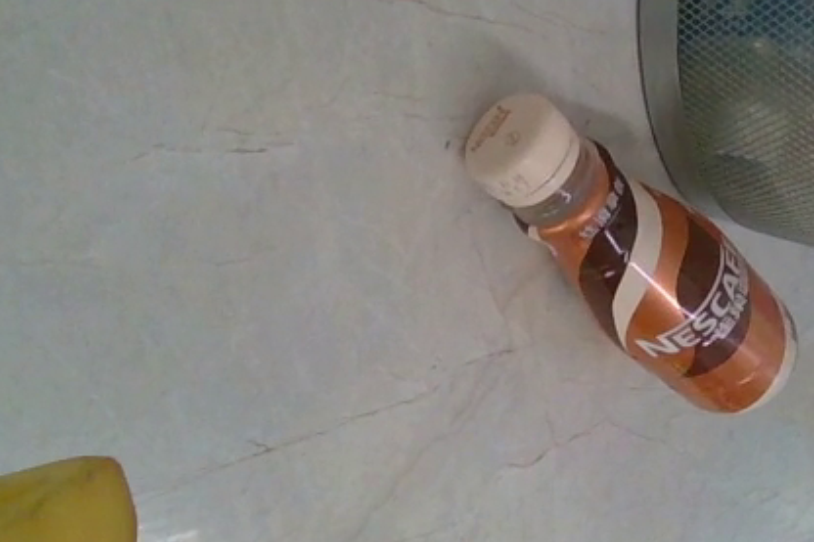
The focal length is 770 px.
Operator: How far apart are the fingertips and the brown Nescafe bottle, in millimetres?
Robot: Around 171 mm to the brown Nescafe bottle.
